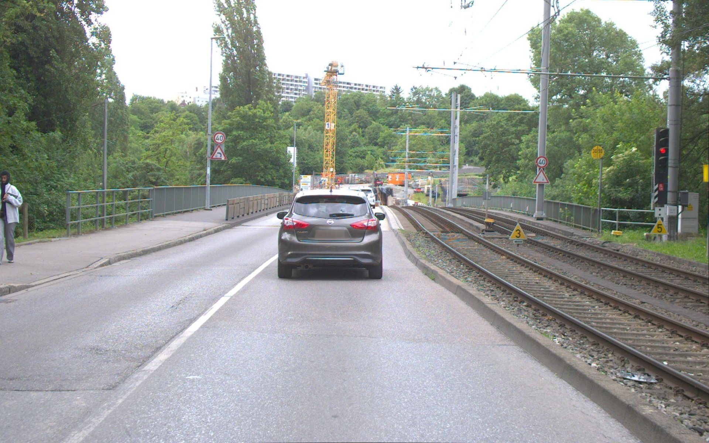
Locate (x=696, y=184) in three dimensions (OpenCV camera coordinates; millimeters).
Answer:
(12440, -1174, 45667)

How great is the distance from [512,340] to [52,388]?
4.91 metres

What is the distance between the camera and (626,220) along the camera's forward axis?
4791cm

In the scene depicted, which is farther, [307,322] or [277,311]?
[277,311]

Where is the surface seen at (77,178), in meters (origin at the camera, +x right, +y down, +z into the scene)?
(-8.75, -1.23, 40.34)

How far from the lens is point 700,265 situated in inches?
1188

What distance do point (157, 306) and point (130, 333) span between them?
2.97 metres

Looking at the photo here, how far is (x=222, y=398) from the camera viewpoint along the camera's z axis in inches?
373

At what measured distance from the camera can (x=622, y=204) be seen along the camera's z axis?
48.2 m

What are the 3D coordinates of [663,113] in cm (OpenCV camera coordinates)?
(1261, -414, 5119)

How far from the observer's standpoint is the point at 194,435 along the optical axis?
7983mm

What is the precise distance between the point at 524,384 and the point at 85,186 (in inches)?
1280

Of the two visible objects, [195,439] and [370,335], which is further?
[370,335]

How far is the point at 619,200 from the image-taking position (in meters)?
48.1

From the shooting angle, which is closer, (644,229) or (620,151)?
(644,229)

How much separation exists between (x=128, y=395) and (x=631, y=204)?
4018cm

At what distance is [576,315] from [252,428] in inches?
441

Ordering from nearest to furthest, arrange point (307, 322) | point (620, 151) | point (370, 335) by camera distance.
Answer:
point (370, 335) → point (307, 322) → point (620, 151)

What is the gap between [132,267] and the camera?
76.6ft

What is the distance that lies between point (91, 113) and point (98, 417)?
125 feet

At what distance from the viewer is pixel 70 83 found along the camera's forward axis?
44659 millimetres

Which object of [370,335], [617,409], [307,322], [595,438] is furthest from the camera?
[307,322]

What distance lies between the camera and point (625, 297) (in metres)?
20.5
